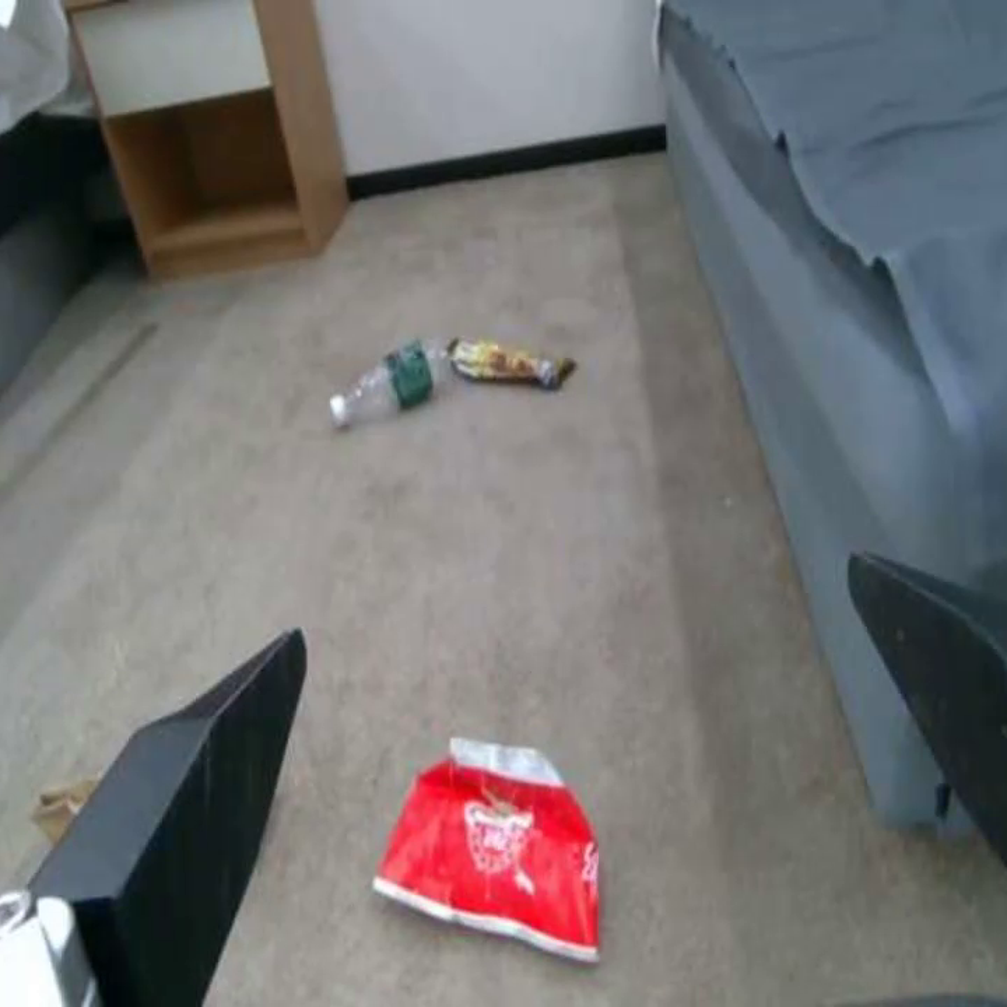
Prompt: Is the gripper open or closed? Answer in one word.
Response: Open

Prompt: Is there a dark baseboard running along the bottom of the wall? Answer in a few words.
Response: Yes, there is.

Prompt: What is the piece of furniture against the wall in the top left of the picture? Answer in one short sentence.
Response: It is a wooden nightstand with a white drawer and an open shelf.

Prompt: What is the longest measurement of the red packet at (x=488, y=851)? Roughly is fine.
Response: It's 15 cm long.

